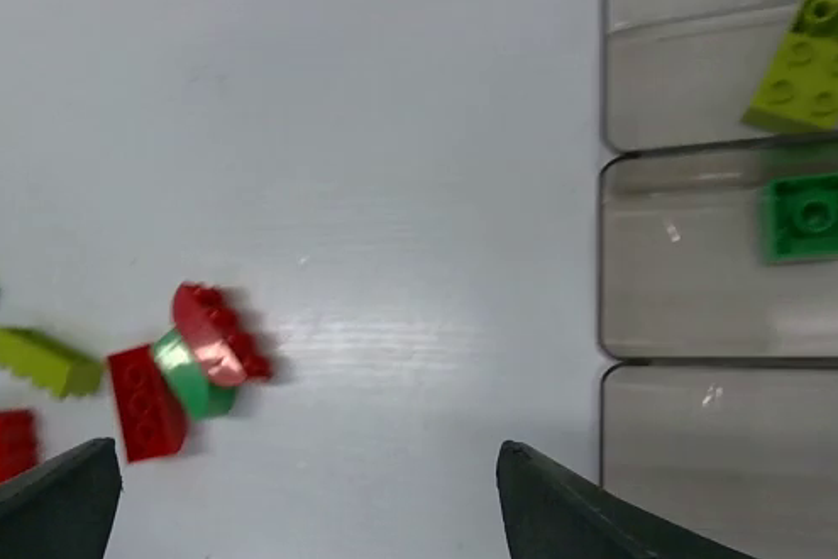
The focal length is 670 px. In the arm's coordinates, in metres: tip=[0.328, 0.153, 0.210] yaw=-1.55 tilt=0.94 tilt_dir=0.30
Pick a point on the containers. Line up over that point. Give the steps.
Containers: pixel (689, 273)
Going straight down, the gripper lands at: (461, 415)
Gap right in the picture ~ 0.103 m
Gap up in the picture ~ 0.065 m
Picture right, in the arm's axes = (cos(yaw), sin(yaw)) = (cos(-1.55), sin(-1.55)) = (0.021, -1.000)
Picture up, in the arm's axes = (-sin(yaw), cos(yaw)) = (1.000, 0.021)
Move = gap right * picture right + gap up * picture up = 0.103 * (0.021, -1.000) + 0.065 * (1.000, 0.021) = (0.067, -0.102) m
Target = tip + move = (0.328, 0.153) + (0.067, -0.102) = (0.395, 0.051) m
Distance to move = sqrt(0.067**2 + (-0.102)**2) = 0.122 m
Lined up before the move (within 0.02 m)? 0.122 >= 0.02, so no
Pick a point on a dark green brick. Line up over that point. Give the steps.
Dark green brick: pixel (811, 212)
Going straight down, the gripper lands at: (461, 415)
Gap right in the picture ~ 0.146 m
Gap up in the picture ~ 0.085 m
Picture right, in the arm's axes = (cos(yaw), sin(yaw)) = (cos(-1.55), sin(-1.55)) = (0.021, -1.000)
Picture up, in the arm's axes = (-sin(yaw), cos(yaw)) = (1.000, 0.021)
Move = gap right * picture right + gap up * picture up = 0.146 * (0.021, -1.000) + 0.085 * (1.000, 0.021) = (0.088, -0.144) m
Target = tip + move = (0.328, 0.153) + (0.088, -0.144) = (0.416, 0.009) m
Distance to move = sqrt(0.088**2 + (-0.144)**2) = 0.169 m
Lined up before the move (within 0.02 m)? 0.169 >= 0.02, so no
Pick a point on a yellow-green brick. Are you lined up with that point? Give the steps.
Yellow-green brick: pixel (808, 63)
Going straight down, the gripper lands at: (461, 415)
Gap right in the picture ~ 0.143 m
Gap up in the picture ~ 0.144 m
Picture right, in the arm's axes = (cos(yaw), sin(yaw)) = (cos(-1.55), sin(-1.55)) = (0.021, -1.000)
Picture up, in the arm's axes = (-sin(yaw), cos(yaw)) = (1.000, 0.021)
Move = gap right * picture right + gap up * picture up = 0.143 * (0.021, -1.000) + 0.144 * (1.000, 0.021) = (0.147, -0.140) m
Target = tip + move = (0.328, 0.153) + (0.147, -0.140) = (0.475, 0.013) m
Distance to move = sqrt(0.147**2 + (-0.140)**2) = 0.203 m
Lined up (within 0.02 m)? 0.203 >= 0.02, so no
